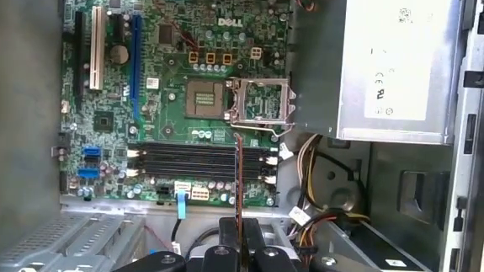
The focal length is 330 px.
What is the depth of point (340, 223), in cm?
31.8
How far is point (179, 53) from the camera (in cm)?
36.0
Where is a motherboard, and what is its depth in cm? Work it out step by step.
Position in the image: (168, 74)
Edge pixels: (62, 86), (291, 98)
Span in pixels = sqrt((291 - 62)^2 + (98 - 86)^2) = 229 px
Real span ≈ 24.5 cm
Distance = focal length * real span / span in pixels = 330 * 24.5 / 229 = 35.3 cm
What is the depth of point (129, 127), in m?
0.37
